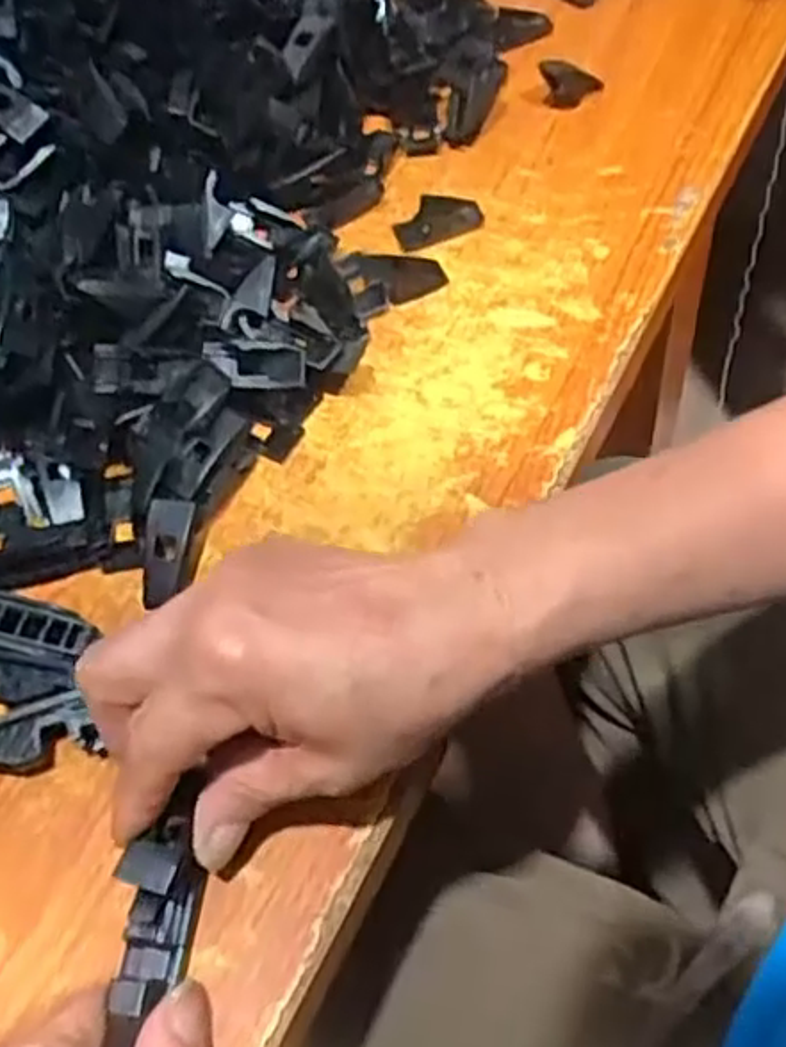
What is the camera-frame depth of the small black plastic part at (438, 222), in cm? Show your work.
Opposite edges: (393, 234), (479, 204)
Real span across the view ≈ 4.2 cm
Span in the image = sqrt((479 - 393)^2 + (234 - 204)^2) = 91 px
Focal length ≈ 1010 px
Distance = focal length * real span / span in the image = 1010 * 4.2 / 91 = 46.6 cm
